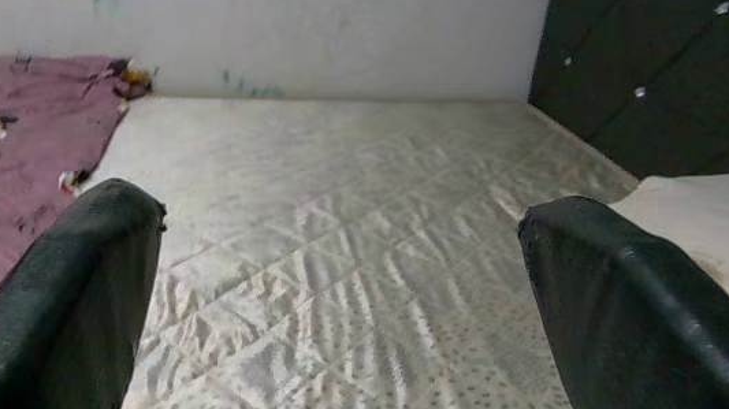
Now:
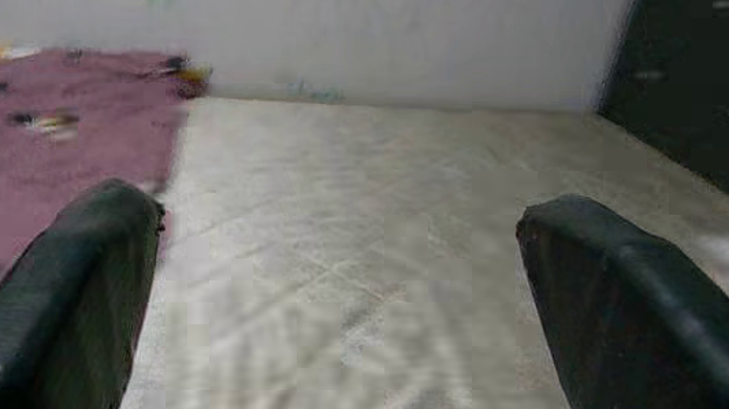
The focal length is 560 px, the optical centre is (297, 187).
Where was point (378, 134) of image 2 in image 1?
[306, 126]
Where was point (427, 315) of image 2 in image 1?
[297, 283]
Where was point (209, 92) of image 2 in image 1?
[153, 91]
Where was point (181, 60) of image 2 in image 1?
[124, 63]
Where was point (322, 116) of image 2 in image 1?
[257, 111]
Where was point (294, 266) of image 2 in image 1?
[187, 243]
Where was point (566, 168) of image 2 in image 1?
[481, 153]
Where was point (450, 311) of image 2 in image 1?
[320, 279]
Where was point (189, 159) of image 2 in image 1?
[117, 153]
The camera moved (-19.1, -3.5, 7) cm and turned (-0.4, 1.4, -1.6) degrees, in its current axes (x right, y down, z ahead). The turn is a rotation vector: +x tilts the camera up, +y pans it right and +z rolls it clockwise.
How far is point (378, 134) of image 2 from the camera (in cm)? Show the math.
Same point in image 1: (306, 126)
Lens distortion: small
With the camera's turn undone = (306, 126) rotated by (0.4, -1.4, 1.6) degrees = (294, 122)
Disparity in x = 294 - 378 = -84 px
Pixels from centre = 294 - 297 = -3 px
Depth = (focal length × move right - pixels from centre × move ahead) / disparity = (560 × (-19.1) - (-3) × 7) / (-84) = (-10696 - (-21)) / (-84) = -10675 / (-84) = 127.1 cm
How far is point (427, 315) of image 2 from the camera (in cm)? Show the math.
Same point in image 1: (297, 283)
Lens distortion: small
With the camera's turn undone = (297, 283) rotated by (0.4, -1.4, 1.6) degrees = (281, 279)
Disparity in x = 281 - 427 = -146 px
Pixels from centre = 281 - 297 = -16 px
Depth = (focal length × move right - pixels from centre × move ahead) / disparity = (560 × (-19.1) - (-16) × 7) / (-146) = (-10696 - (-112)) / (-146) = -10584 / (-146) = 72.5 cm
